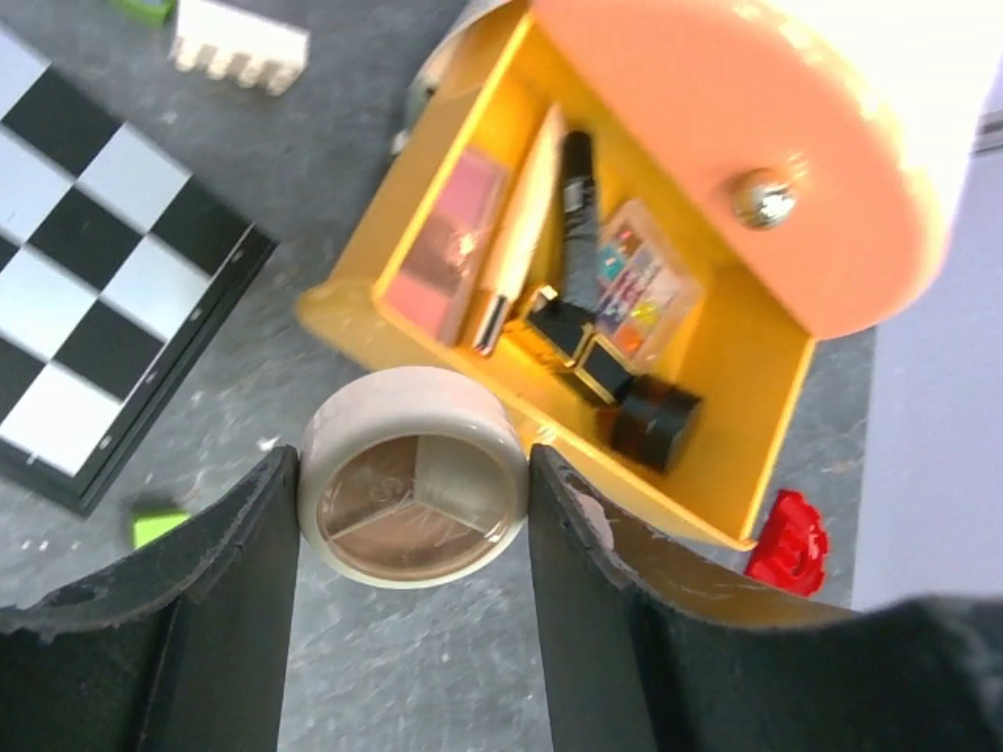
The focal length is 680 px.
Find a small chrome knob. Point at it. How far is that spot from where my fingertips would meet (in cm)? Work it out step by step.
Where the fingertips would meet: at (415, 463), depth ≈ 14.9 cm
Small chrome knob: at (762, 188), depth ≈ 25.1 cm
Ahead = object depth − fingertip depth = 25.1 − 14.9 = 10.2 cm
Right of the fingertips ≈ 12.8 cm
Down from the fingertips ≈ -8.9 cm
Distance = √(ahead² + right² + down²) = √(10.2² + 12.8² + (-8.9)²) = 18.6 cm
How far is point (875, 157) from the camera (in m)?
0.23
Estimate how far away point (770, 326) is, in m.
0.35
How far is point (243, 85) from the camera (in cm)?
36.3
